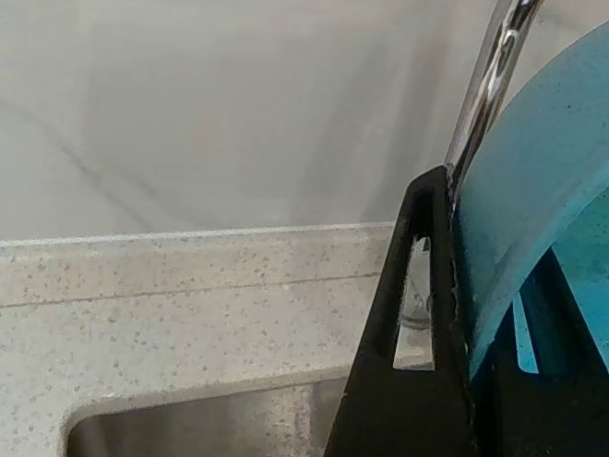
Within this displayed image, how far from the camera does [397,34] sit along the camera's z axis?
41.7cm

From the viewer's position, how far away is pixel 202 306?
46.4cm

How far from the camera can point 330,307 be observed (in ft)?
1.562

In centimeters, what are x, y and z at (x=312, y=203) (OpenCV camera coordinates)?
(0.8, -2.0, 47.9)

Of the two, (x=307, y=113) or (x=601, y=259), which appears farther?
(x=307, y=113)

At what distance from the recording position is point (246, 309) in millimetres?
466

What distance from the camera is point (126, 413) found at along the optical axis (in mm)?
394

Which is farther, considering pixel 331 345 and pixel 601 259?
pixel 331 345

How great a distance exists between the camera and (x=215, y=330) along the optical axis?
0.449 metres

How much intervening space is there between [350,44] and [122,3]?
0.145 metres

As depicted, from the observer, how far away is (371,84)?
1.422ft

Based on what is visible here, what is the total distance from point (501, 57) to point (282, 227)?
0.211m

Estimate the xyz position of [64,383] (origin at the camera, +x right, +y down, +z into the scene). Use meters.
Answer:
(-0.148, 0.097, 0.403)

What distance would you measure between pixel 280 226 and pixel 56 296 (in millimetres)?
164

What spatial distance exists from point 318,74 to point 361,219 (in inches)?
5.19

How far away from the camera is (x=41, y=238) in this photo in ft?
1.457

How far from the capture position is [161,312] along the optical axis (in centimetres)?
45.7

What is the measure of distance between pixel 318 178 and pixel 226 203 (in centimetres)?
7.1

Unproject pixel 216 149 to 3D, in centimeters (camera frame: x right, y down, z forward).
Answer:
(-6.0, -5.6, 43.7)

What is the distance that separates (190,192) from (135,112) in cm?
7.0
